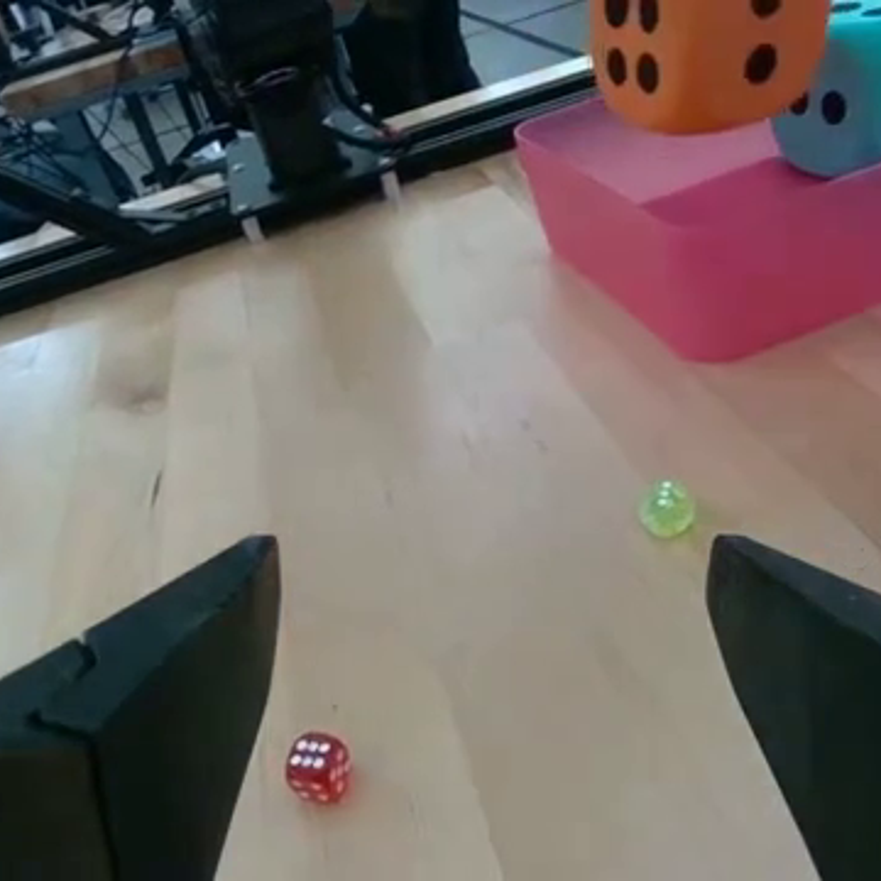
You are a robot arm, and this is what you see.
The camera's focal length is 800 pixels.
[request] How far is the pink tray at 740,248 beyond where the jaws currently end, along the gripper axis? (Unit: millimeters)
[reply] About 223 millimeters
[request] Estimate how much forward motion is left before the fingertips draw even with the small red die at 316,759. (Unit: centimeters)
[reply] About 7.7 centimeters
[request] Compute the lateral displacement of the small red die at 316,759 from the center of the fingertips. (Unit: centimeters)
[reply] 4.2 centimeters left
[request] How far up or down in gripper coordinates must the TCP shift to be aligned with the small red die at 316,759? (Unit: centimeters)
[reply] 10.5 centimeters down
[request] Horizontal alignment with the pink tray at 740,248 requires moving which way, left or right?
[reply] Right
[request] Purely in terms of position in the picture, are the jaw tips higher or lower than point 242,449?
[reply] Lower
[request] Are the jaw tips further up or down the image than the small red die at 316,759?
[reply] Up
